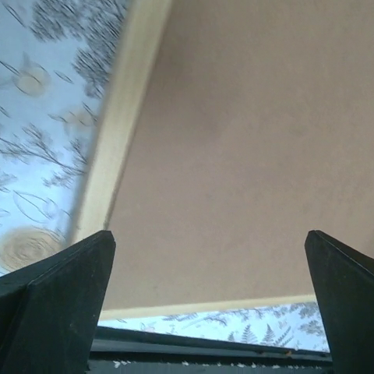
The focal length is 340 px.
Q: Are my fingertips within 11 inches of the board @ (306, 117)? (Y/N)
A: Y
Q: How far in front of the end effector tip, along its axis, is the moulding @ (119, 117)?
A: about 2.1 inches
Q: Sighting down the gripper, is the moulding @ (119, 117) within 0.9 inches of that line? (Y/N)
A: N
